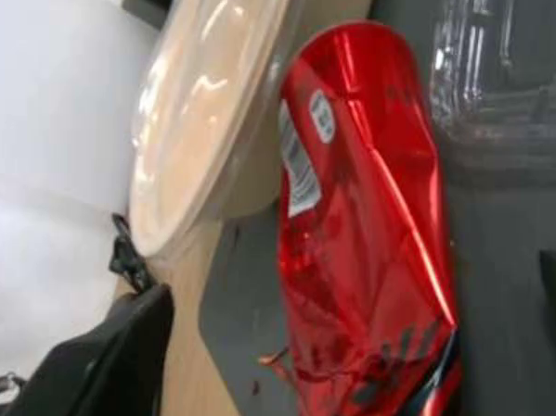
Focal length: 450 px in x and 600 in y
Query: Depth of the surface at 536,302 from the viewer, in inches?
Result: Maybe 4.8 in.
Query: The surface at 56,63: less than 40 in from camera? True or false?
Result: true
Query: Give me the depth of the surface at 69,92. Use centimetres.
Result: It's roughly 43.9 cm from the lens.
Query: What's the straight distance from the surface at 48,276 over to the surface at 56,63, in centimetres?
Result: ~16.5 cm
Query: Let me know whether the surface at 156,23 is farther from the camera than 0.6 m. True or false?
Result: false
